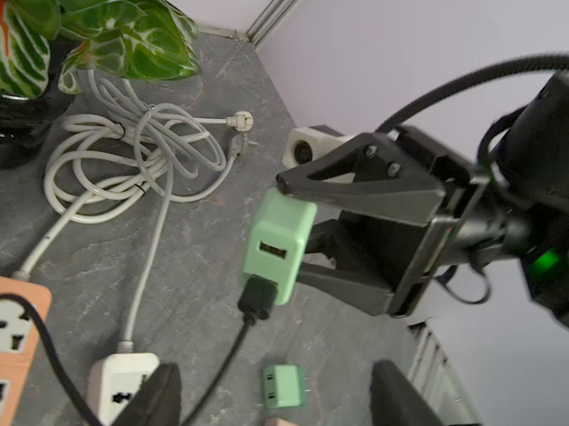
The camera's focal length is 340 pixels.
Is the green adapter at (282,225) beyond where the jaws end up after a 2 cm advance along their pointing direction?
yep

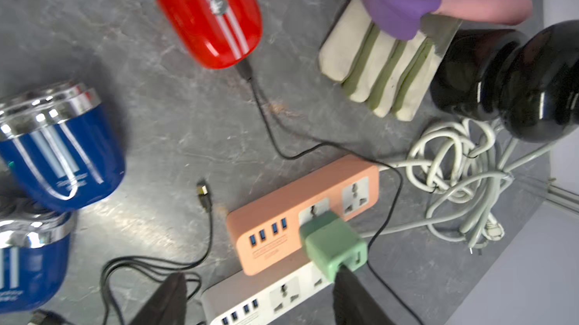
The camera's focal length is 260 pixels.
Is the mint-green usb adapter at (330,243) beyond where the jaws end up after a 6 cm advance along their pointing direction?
yep

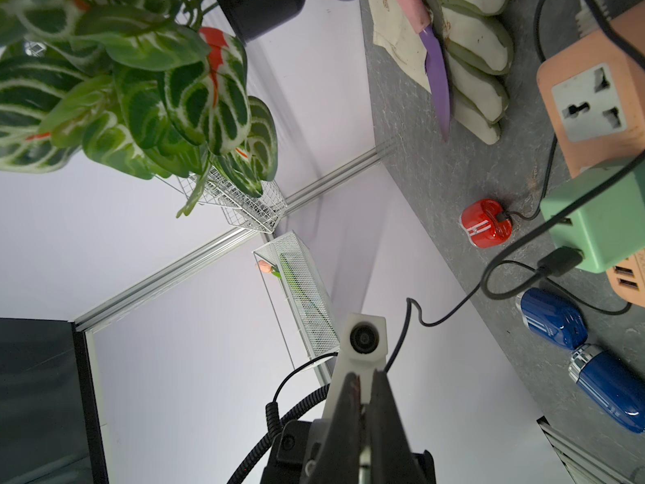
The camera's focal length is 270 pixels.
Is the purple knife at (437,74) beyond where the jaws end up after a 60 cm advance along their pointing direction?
nope

